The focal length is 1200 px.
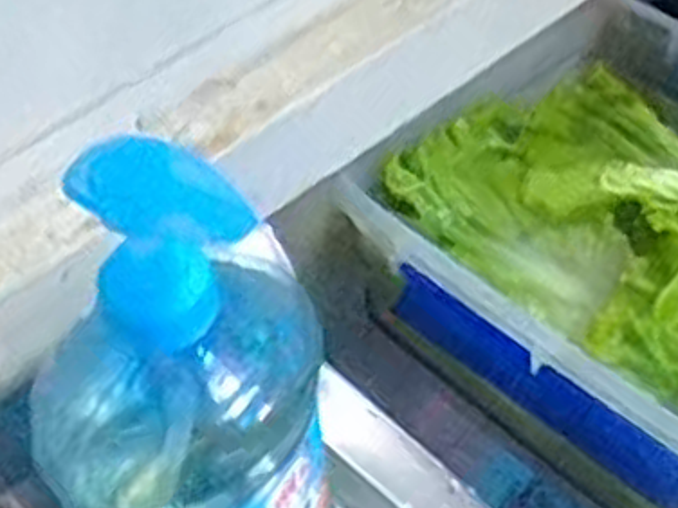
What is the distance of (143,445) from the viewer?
41.5 cm

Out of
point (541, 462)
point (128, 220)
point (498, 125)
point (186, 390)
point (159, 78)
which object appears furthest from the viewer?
point (498, 125)

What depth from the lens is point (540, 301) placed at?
564mm

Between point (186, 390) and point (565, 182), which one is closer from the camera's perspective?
point (186, 390)

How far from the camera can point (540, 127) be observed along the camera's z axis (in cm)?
64.4

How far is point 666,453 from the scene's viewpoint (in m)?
0.48

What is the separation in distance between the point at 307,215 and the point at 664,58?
21.2 cm

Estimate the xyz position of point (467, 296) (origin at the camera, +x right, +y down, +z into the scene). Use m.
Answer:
(0.057, 0.019, 0.528)

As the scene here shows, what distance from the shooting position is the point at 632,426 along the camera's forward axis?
0.48 meters

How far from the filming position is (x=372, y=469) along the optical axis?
55.8 centimetres

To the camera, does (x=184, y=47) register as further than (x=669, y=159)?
No

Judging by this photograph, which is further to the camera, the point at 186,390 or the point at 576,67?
the point at 576,67

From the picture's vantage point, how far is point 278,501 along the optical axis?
42.7 cm

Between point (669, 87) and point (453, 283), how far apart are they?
206 millimetres

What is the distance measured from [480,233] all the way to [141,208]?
11.31 inches

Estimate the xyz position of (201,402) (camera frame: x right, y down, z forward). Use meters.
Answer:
(-0.048, 0.053, 0.426)

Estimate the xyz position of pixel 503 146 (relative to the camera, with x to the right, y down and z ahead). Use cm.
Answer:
(8.9, -5.8, 64.1)

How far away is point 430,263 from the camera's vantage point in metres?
0.54

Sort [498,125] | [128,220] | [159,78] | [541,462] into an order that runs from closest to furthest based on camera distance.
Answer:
[128,220] → [159,78] → [541,462] → [498,125]

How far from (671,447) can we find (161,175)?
0.25 m

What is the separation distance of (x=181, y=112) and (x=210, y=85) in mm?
18

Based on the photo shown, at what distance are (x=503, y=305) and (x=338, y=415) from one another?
115 mm

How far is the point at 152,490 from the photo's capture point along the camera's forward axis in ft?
1.37
